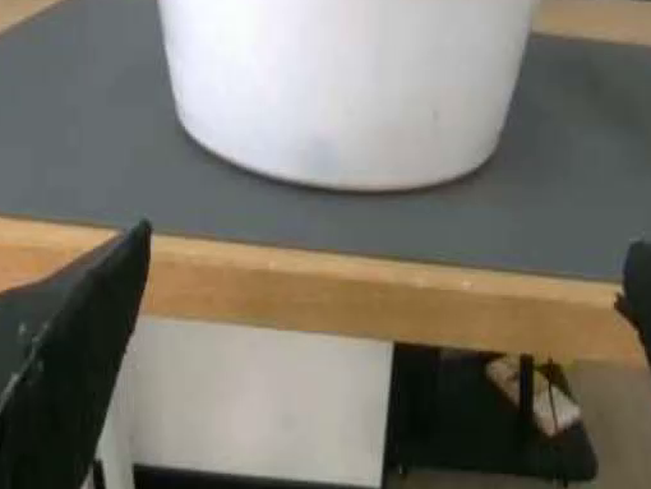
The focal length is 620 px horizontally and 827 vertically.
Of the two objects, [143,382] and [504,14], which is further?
[143,382]

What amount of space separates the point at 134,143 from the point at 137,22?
22.4 centimetres

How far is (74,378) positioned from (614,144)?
371 millimetres

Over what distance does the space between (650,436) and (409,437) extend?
0.597 m

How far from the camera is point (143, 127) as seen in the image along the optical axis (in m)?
0.360

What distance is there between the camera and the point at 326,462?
3.803 ft

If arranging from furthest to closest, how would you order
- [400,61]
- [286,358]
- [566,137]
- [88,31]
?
[286,358] > [88,31] > [566,137] > [400,61]

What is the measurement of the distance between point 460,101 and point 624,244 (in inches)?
3.70

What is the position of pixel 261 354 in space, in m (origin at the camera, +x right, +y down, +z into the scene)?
(-0.113, 0.144, 1.090)

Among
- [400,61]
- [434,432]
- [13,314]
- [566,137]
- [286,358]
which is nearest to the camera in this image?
[13,314]

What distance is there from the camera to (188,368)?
1.109m

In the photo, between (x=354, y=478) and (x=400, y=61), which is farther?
(x=354, y=478)

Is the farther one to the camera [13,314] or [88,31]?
[88,31]

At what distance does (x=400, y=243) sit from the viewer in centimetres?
28.3

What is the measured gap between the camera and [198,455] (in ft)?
3.842

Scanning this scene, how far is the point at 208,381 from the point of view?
111.4 cm

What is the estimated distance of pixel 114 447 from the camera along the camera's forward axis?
1.090 m

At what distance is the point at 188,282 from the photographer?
27.2 centimetres

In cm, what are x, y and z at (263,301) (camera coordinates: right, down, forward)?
(-2.7, 1.9, 27.2)

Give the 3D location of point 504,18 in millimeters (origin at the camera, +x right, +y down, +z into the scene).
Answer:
(84, -80, 291)

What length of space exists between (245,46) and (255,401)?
887mm

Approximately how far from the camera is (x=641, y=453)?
1356 millimetres

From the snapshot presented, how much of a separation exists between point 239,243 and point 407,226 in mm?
79
